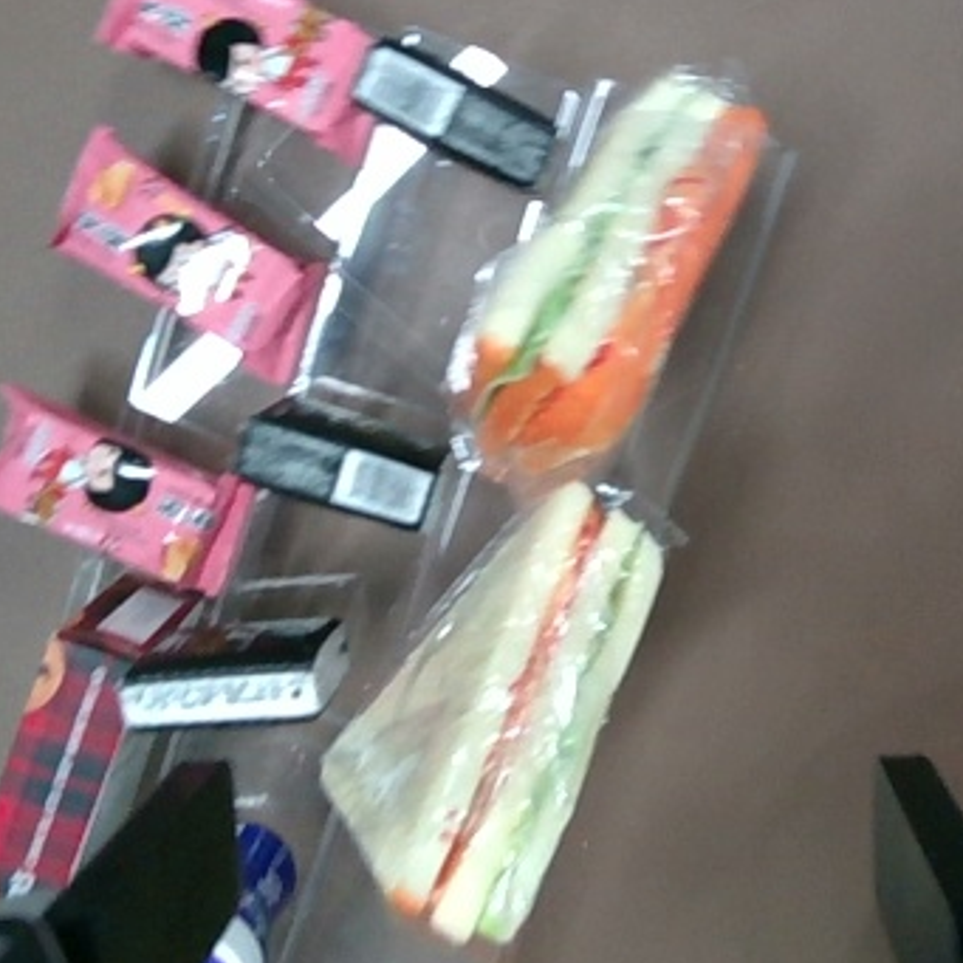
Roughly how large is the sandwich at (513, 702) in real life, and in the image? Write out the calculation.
Physical size ≈ 14.7 cm
Edge pixels: (386, 895), (633, 523)
Size in the image = √((633 − 386)² + (895 − 523)²) = 447 px
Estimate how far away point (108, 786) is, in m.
0.453
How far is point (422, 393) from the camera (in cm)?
53.9
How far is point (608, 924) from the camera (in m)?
0.586
